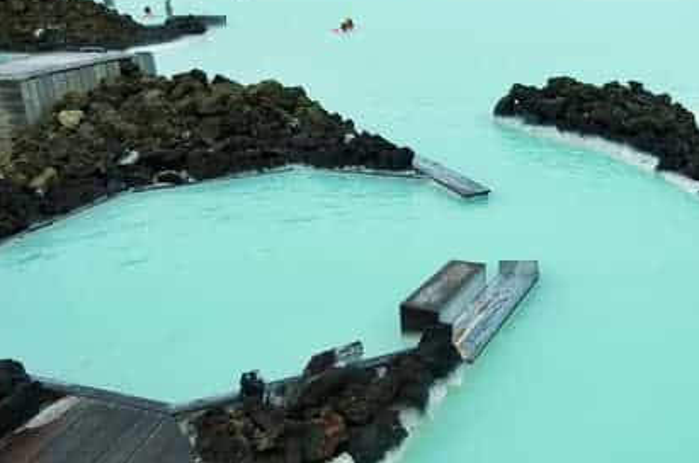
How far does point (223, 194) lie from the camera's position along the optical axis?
820cm

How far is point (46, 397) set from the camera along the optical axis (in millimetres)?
4429

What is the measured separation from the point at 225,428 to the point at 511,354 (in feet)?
6.03

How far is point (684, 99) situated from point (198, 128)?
721 centimetres

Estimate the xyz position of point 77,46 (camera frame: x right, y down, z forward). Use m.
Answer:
(-5.24, -3.70, 16.88)

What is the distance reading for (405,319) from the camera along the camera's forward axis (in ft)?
16.4

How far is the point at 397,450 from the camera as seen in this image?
3.98 m

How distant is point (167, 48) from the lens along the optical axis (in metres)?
17.4

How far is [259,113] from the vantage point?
9.48m

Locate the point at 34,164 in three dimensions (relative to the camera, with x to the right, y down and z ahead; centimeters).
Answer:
(-298, -66, 836)

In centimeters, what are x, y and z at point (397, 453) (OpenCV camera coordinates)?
(27, 115, 397)

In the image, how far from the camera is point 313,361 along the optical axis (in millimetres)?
4421

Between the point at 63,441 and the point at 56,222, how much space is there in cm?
384

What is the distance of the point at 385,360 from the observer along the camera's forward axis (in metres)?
4.57

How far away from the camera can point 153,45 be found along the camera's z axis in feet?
58.2
